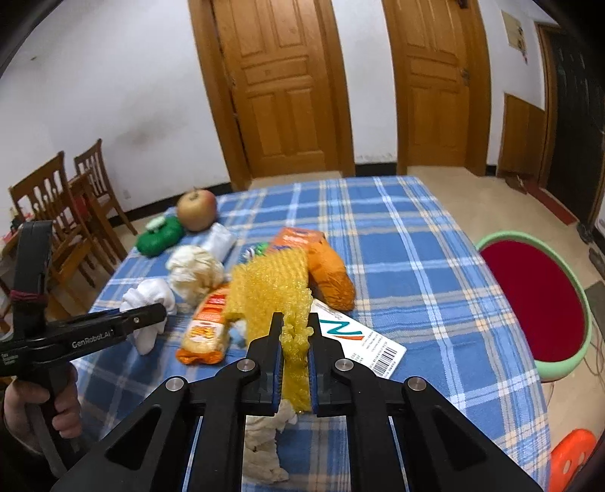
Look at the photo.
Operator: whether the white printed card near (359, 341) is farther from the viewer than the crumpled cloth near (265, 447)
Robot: yes
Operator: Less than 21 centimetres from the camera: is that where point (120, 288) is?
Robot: no
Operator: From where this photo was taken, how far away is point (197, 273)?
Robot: It's about 21.0 centimetres away.
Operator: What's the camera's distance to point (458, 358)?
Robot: Roughly 14.5 centimetres from the viewpoint.
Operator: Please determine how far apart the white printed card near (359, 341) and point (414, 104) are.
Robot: That's roughly 209.2 centimetres.
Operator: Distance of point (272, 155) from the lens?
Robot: About 188.9 centimetres from the camera.
